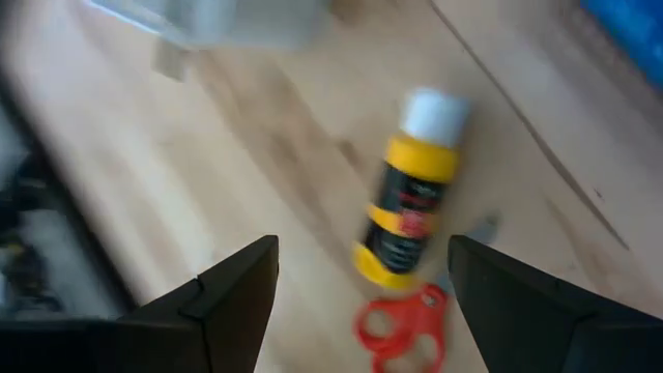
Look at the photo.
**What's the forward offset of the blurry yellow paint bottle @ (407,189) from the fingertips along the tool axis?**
4.7 centimetres

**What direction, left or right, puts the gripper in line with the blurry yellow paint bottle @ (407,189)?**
Right

